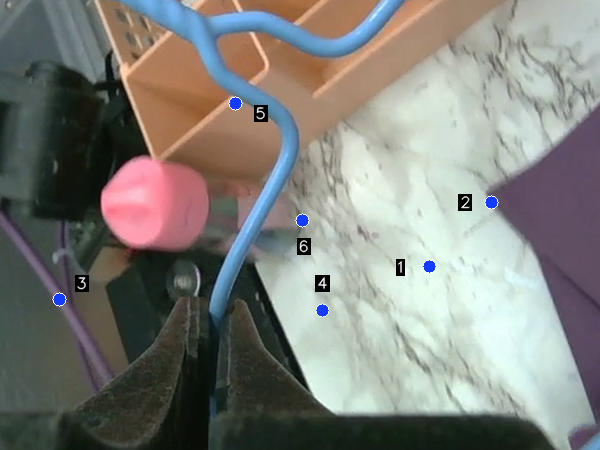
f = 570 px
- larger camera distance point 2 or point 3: Point 3.
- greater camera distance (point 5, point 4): Point 4.
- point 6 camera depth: 36.0cm.
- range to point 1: 32.0cm.
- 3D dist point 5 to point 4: 13.6cm.
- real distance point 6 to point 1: 8.3cm.
